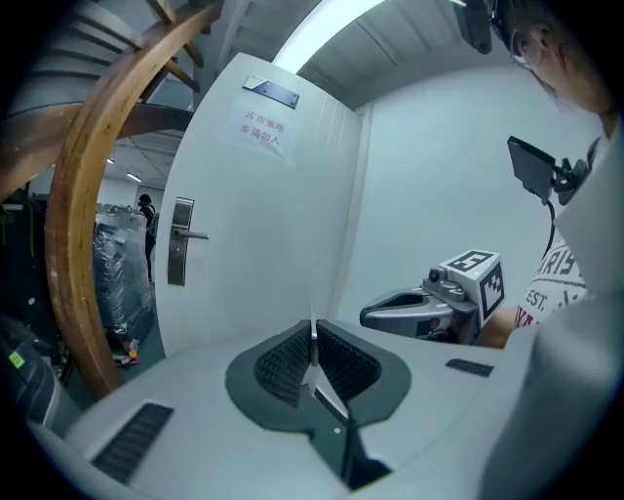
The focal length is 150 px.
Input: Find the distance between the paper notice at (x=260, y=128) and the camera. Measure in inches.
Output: 21.2 in.
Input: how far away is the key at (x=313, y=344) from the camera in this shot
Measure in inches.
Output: 3.8 in.
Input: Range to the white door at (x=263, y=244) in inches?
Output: 24.9 in.
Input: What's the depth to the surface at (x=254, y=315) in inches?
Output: 25.6 in.
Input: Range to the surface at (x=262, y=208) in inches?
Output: 23.9 in.
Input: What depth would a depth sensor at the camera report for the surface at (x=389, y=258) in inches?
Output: 25.8 in.
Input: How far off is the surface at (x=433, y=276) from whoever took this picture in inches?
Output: 6.4 in.
